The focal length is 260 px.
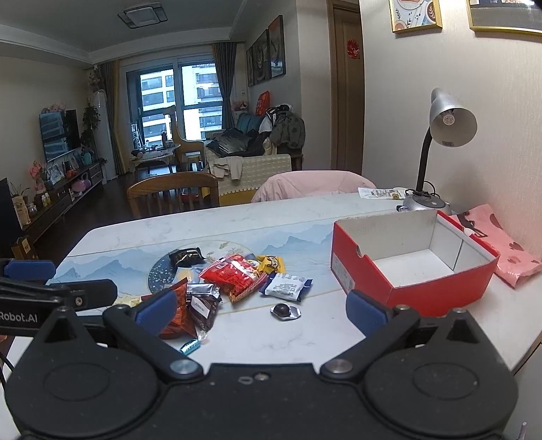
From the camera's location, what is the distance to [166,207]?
1.23 metres

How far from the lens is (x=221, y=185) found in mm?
2175

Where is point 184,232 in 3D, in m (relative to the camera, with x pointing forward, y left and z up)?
(0.703, 0.240, -0.033)

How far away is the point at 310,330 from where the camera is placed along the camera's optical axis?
15.26 inches

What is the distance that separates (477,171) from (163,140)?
439.2 centimetres

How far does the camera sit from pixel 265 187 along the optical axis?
42.48 inches

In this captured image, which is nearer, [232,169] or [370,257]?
[370,257]

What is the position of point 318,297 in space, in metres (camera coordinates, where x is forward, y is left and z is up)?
(0.460, -0.088, -0.140)

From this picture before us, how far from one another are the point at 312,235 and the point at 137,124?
4.97m

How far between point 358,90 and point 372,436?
8.848 ft

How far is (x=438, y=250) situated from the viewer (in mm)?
531

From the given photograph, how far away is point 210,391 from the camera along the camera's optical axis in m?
0.05

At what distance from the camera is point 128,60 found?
3.80 meters

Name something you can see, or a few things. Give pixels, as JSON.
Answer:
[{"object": "pink plastic bag", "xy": [507, 251]}]

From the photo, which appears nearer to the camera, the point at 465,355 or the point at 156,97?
the point at 465,355

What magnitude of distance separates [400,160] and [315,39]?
5.234 ft

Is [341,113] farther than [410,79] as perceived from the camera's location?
Yes

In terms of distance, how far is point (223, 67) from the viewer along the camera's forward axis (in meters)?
4.28
